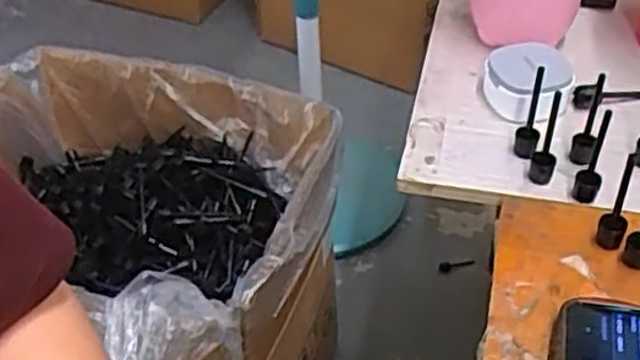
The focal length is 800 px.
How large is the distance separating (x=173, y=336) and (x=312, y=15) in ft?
2.10

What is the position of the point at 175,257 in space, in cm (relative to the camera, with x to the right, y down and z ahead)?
(-16.9, 9.2, 95.1)

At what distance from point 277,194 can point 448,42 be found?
0.46 metres

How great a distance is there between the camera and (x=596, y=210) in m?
0.45

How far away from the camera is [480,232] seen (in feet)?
4.61

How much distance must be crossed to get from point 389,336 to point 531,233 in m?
0.83

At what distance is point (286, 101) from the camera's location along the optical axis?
984 millimetres

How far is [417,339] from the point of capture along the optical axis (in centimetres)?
123.3

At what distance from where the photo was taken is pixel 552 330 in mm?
392

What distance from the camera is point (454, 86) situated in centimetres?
55.3

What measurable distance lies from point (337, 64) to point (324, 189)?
0.97 m

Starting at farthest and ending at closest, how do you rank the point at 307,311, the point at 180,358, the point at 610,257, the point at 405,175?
the point at 307,311
the point at 180,358
the point at 405,175
the point at 610,257

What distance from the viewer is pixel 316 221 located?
0.83 meters

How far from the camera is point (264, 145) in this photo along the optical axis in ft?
3.34

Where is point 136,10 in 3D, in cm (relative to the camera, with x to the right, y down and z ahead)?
(-44.5, -41.1, 199.7)

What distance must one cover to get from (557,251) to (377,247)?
97.2 centimetres

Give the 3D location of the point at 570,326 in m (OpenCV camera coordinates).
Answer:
(0.124, 0.072, 0.388)

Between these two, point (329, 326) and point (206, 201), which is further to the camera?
point (329, 326)

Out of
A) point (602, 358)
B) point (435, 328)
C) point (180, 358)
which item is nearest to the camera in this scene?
point (602, 358)

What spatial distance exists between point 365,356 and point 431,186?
77.4 cm

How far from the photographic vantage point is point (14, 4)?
7.059 ft

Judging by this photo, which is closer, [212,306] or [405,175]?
[405,175]
